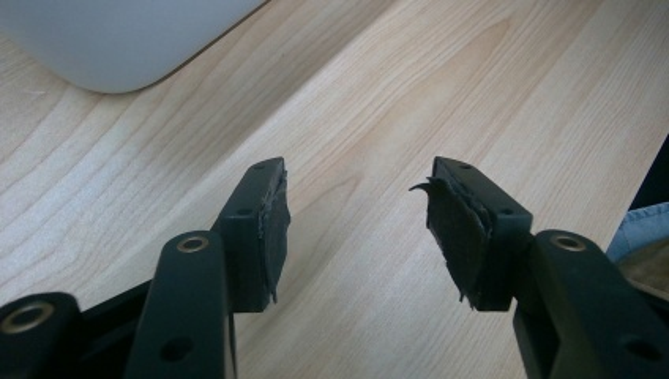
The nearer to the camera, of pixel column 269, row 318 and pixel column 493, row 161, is pixel column 269, row 318.
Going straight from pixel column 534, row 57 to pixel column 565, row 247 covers 18 cm.
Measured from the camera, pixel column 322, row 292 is 15 cm away.
